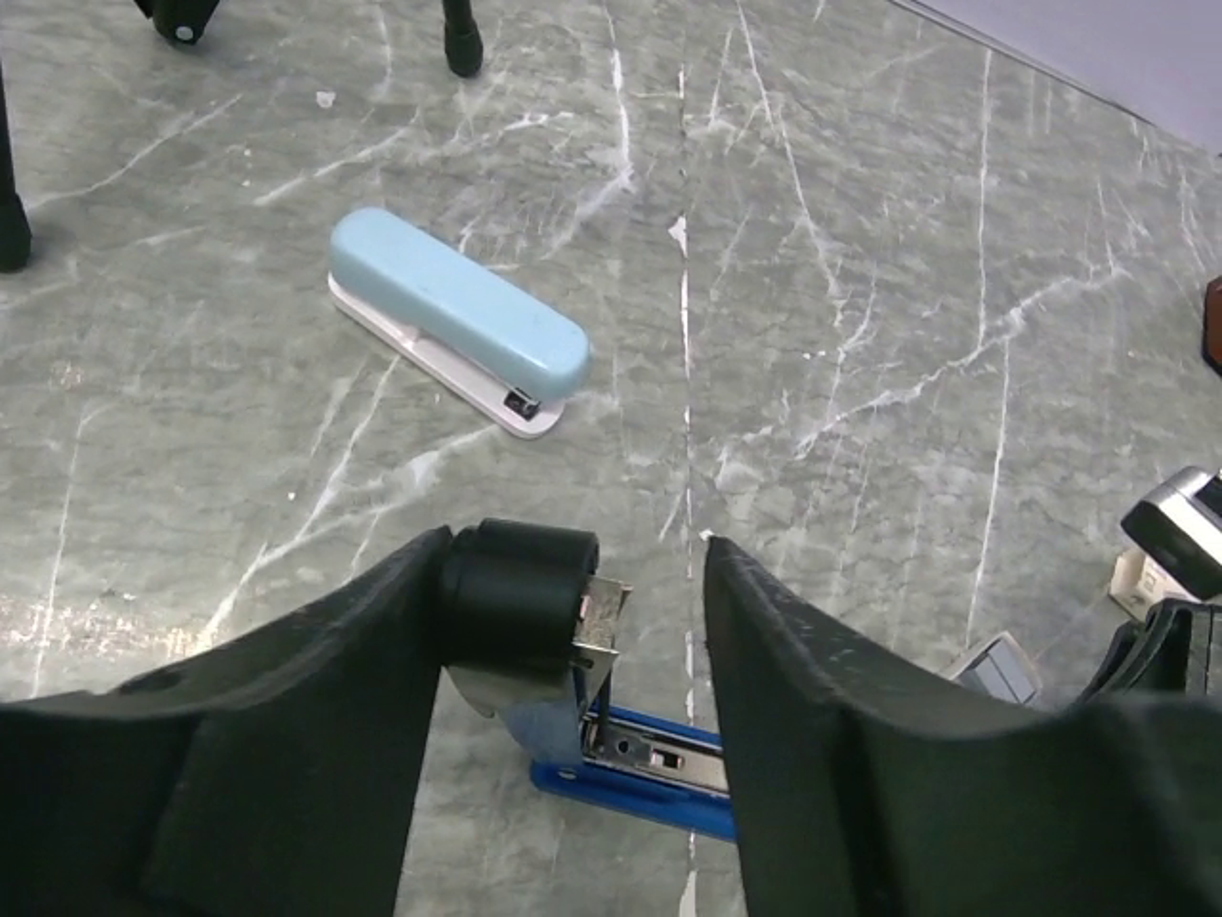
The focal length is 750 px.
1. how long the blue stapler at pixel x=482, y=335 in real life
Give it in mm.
102 millimeters.
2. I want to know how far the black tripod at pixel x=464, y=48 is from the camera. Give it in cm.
35.3 centimeters.
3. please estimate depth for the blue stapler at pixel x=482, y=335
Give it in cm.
26.3 centimeters.
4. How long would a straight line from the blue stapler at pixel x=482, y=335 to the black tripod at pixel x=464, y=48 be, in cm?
17.9 centimeters.
